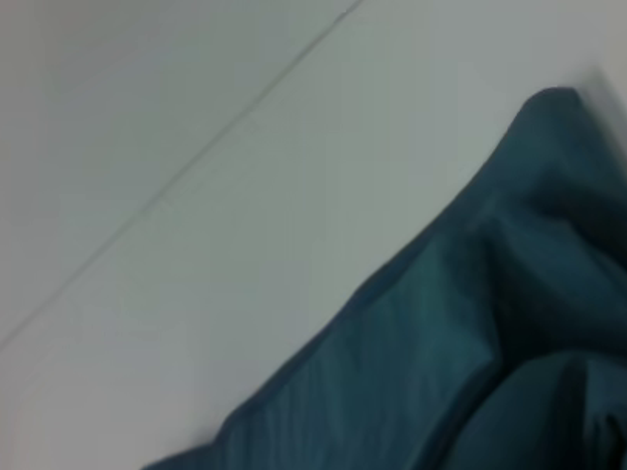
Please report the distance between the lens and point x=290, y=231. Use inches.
16.0 inches
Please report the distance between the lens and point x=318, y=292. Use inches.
15.1 inches
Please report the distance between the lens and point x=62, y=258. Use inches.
25.0 inches
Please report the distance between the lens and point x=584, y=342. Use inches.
10.6 inches
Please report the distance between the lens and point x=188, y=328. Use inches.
18.5 inches
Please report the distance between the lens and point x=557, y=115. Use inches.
11.5 inches
